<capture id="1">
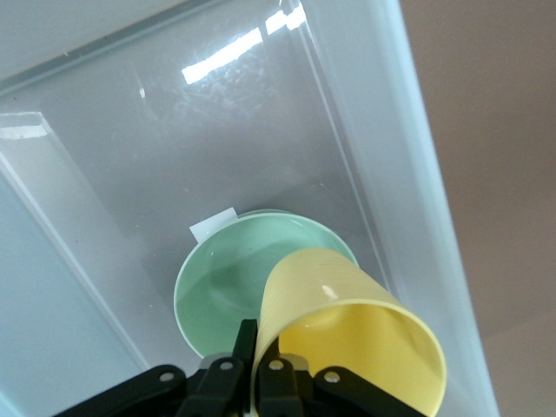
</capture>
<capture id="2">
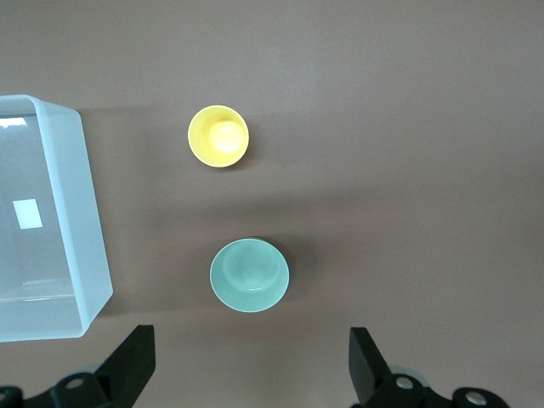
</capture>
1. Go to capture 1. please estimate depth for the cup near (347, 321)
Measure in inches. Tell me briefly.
It's about 7.9 in away.
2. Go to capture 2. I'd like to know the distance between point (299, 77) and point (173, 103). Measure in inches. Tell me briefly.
About 7.4 in apart.
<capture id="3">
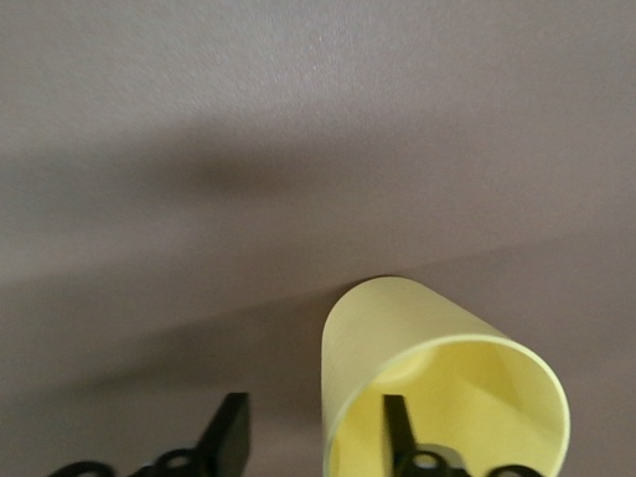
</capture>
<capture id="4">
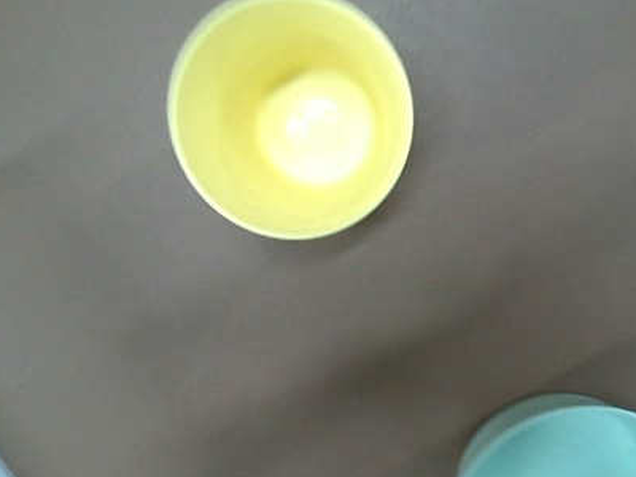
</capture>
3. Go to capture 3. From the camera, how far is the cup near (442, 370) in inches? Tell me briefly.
Looks like 8.3 in.
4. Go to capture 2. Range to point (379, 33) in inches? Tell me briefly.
18.3 in, roughly.
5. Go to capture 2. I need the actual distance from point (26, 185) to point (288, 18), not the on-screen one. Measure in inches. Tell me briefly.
Around 18.5 in, point to point.
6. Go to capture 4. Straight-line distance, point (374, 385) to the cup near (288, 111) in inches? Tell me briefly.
About 5.2 in.
